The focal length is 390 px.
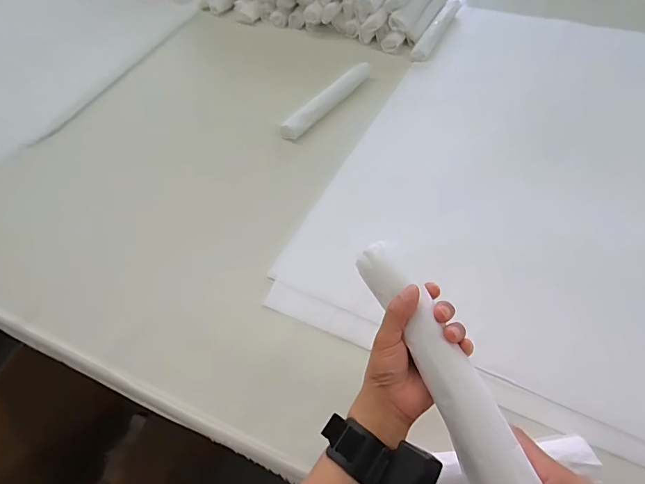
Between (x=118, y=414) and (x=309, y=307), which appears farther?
(x=118, y=414)

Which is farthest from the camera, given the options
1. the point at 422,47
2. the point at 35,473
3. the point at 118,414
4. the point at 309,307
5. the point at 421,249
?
the point at 118,414

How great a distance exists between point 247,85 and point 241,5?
0.999 ft

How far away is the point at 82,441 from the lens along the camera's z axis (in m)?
1.49

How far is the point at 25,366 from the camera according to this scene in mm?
1321

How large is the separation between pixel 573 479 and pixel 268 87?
3.580ft

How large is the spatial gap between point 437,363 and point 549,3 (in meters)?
1.42

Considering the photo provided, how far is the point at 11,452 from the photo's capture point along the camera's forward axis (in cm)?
131.5

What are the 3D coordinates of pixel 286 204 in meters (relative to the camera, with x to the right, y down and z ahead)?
(-0.072, -0.077, 0.809)

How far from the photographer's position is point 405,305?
1.150 feet

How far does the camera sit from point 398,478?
305 millimetres

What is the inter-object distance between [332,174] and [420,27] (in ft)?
1.86

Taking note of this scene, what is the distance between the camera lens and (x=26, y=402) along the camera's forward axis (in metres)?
1.34

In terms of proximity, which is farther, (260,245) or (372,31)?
(372,31)

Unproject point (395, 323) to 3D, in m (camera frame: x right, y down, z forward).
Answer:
(0.067, 0.074, 0.352)

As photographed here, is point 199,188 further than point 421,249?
Yes

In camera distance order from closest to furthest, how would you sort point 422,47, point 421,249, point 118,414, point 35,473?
point 421,249 → point 422,47 → point 35,473 → point 118,414

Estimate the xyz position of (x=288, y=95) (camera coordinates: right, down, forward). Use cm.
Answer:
(-8.9, -39.6, 106.4)

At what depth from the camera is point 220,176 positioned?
2.851 ft

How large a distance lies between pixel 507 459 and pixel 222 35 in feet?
4.28

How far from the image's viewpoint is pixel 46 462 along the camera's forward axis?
1.41m

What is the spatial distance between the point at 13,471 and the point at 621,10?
2419 millimetres

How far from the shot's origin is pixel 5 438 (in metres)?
1.30
